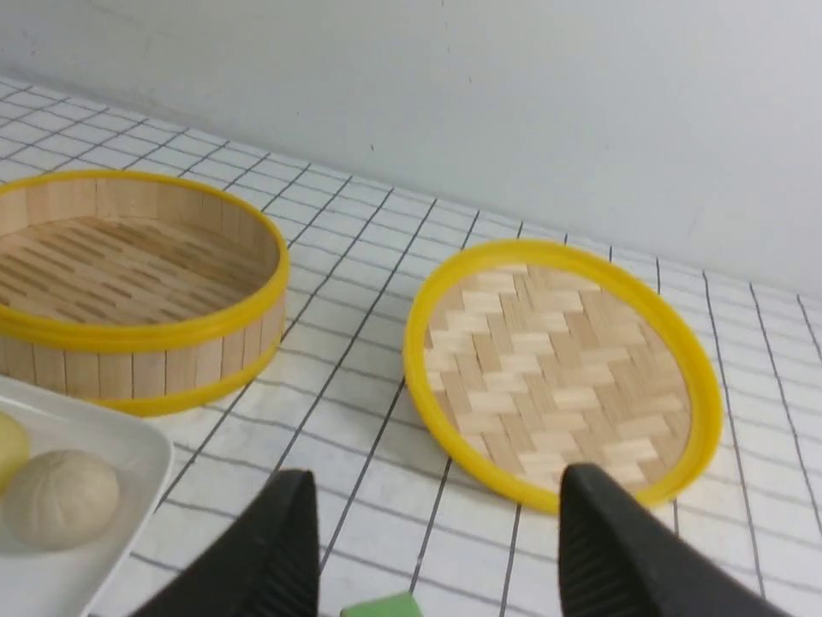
Measured side to side, is the woven yellow-rimmed lid near column 558, row 369 larger than 20 inches? Reply YES or NO.
NO
Estimate depth: the woven yellow-rimmed lid near column 558, row 369. Use inches. A rough figure will do. Digits only.
22
What's the distance to the steamer basket near column 110, row 271 from the camera position (inches)? A rough figure will do. Digits only.
22
Tell me how far it is between the woven yellow-rimmed lid near column 558, row 369 and the steamer basket near column 110, row 271. Use inches. A rough figure will do. Digits only.
13
